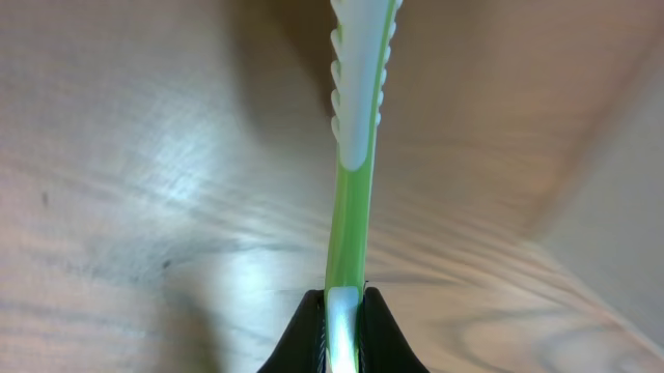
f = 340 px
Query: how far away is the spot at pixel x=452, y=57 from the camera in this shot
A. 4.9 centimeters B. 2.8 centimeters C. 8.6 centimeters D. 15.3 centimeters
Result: D. 15.3 centimeters
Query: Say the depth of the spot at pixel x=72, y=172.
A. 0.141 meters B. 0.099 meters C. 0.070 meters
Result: A. 0.141 meters
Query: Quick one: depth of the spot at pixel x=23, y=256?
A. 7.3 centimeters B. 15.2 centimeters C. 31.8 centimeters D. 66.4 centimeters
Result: B. 15.2 centimeters
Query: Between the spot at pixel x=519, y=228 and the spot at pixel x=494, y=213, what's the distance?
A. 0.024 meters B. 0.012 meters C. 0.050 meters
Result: A. 0.024 meters
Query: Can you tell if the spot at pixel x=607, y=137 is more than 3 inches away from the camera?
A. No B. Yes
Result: B. Yes
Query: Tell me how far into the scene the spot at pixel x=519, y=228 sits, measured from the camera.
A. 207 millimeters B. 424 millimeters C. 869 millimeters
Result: A. 207 millimeters
